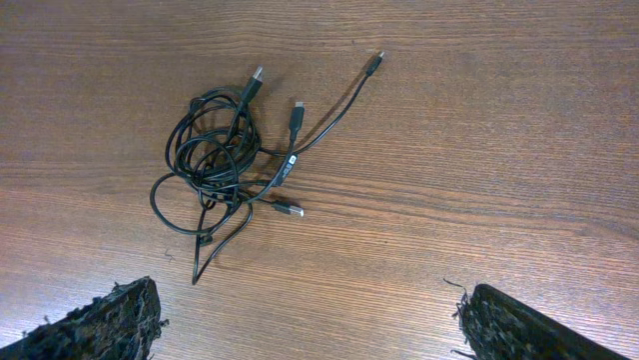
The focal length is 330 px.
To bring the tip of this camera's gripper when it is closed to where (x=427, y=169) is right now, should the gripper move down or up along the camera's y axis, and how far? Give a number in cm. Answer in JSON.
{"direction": "up", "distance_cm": 4.4}

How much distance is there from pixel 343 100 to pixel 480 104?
0.131m

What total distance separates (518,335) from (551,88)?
306 mm

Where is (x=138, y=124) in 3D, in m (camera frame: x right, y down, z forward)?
(-0.209, -0.064, 0.377)

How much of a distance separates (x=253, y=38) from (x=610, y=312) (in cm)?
42.3

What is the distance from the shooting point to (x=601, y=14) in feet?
0.982

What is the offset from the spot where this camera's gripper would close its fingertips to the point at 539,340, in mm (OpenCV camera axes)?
(47, -1, -28)

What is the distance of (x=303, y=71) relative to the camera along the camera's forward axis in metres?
0.347

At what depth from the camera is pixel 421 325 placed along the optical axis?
28.5 centimetres

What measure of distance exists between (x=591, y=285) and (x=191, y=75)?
1.445 ft

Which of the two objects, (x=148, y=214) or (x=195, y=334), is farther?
(x=148, y=214)

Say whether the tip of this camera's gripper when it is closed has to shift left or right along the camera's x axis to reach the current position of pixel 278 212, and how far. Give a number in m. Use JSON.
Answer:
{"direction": "left", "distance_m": 0.039}

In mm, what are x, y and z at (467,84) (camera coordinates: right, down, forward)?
(146, -91, 312)

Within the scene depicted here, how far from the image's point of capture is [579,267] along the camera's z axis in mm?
270

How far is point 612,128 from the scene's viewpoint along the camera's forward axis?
282 millimetres

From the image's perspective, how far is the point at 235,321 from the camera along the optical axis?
31.8 cm

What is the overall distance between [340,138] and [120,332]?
27.2 cm

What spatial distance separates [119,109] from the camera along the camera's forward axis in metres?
0.386

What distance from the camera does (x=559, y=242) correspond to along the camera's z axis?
275mm

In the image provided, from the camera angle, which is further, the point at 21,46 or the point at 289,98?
the point at 21,46

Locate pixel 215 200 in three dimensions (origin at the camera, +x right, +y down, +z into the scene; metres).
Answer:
(-0.102, 0.021, 0.325)

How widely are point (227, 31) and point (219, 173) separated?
177 millimetres

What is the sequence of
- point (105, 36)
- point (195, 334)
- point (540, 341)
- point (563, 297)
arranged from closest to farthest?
point (540, 341) < point (563, 297) < point (195, 334) < point (105, 36)

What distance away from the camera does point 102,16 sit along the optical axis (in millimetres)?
415

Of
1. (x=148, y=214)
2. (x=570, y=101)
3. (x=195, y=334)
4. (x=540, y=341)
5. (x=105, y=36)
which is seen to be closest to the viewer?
(x=540, y=341)

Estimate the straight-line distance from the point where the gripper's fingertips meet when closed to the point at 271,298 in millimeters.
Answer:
239
